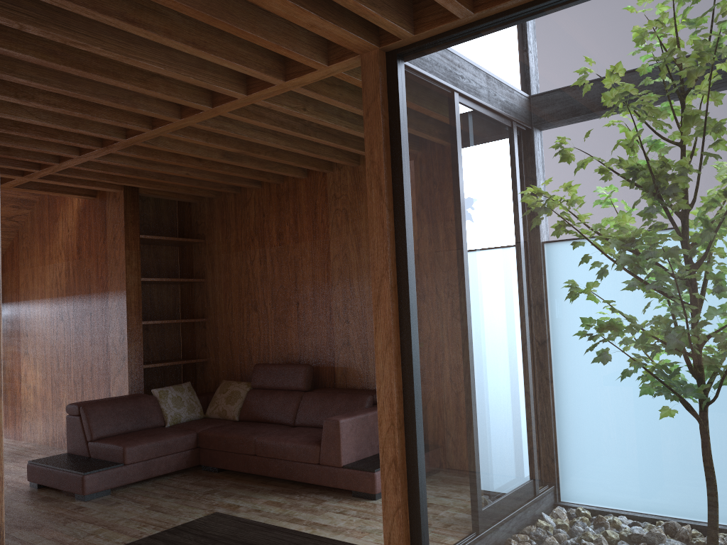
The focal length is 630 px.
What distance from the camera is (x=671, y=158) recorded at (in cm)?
211

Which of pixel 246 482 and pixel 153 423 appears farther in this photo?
pixel 153 423

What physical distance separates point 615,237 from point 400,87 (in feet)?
3.78

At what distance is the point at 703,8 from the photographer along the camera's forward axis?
2.06 meters

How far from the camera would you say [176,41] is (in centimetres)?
260

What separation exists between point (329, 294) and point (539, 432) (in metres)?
2.92

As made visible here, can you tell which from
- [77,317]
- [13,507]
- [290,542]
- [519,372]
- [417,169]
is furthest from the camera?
[77,317]

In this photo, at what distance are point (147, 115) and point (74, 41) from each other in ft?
3.11

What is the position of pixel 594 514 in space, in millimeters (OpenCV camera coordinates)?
(787, 852, 2245)

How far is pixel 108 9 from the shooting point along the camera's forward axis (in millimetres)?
2360

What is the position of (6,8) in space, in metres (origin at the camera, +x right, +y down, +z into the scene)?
(-1.36, -0.99, 2.34)

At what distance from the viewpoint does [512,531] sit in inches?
95.7

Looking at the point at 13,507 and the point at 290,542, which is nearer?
the point at 290,542

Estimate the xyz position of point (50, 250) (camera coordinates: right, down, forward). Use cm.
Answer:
(-316, -25, 616)

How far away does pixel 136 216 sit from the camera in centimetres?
549

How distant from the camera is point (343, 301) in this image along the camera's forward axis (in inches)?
197

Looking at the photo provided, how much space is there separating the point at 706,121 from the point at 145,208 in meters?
5.17

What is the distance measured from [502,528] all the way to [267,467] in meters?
2.30

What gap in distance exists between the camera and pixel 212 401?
17.6ft

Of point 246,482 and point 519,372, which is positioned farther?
point 246,482

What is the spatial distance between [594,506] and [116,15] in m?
2.53

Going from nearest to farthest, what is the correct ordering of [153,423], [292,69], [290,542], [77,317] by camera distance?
[290,542]
[292,69]
[153,423]
[77,317]

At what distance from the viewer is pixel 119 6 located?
7.87ft
